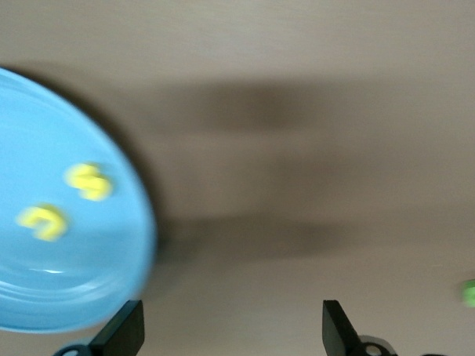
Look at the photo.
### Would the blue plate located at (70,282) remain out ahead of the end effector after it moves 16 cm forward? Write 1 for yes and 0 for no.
0

